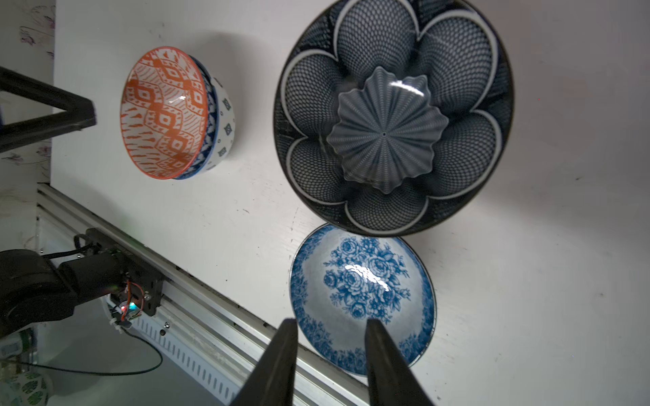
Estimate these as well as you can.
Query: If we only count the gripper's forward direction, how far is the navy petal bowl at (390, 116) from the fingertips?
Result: 9.7cm.
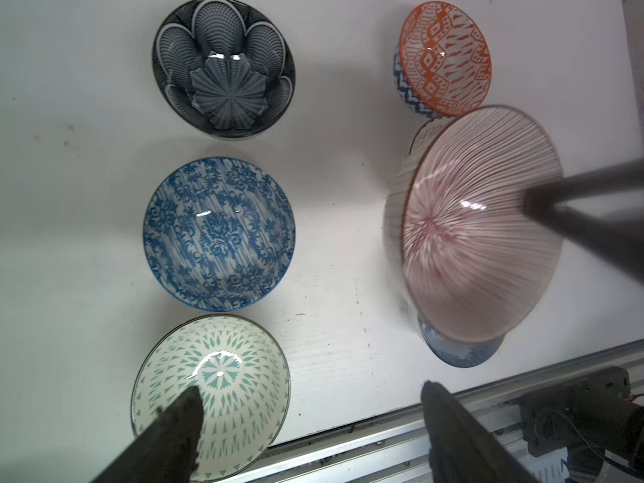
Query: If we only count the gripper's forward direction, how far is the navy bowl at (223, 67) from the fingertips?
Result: 25.0cm.
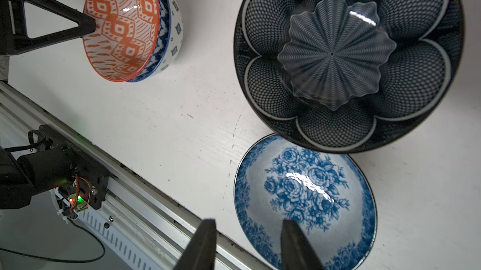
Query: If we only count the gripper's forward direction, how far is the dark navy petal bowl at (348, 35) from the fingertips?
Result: 9.9cm.
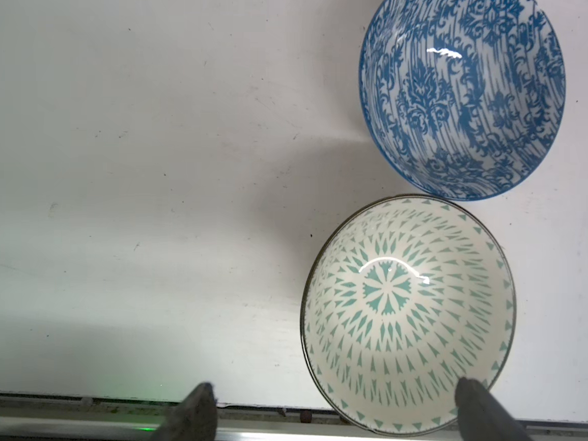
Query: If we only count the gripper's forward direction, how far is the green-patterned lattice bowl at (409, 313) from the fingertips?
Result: 11.2cm.
